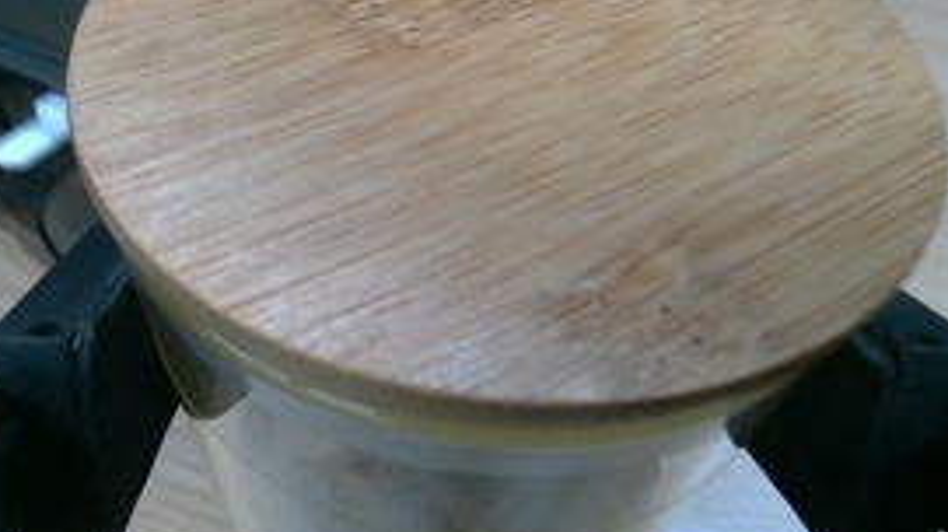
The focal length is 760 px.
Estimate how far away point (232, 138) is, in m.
0.061
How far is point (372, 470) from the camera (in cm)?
5.7
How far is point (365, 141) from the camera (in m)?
0.061
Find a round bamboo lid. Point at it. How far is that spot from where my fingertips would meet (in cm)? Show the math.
Where the fingertips would meet: at (436, 236), depth ≈ 11.2 cm
Round bamboo lid: at (508, 127), depth ≈ 6.2 cm
Ahead = object depth - fingertip depth = 6.2 - 11.2 = -5.0 cm
Right of the fingertips ≈ 0.2 cm
Down from the fingertips ≈ -1.2 cm
Distance = sqrt(ahead^2 + right^2 + down^2) = sqrt((-5.0)^2 + 0.2^2 + (-1.2)^2) = 5.1 cm
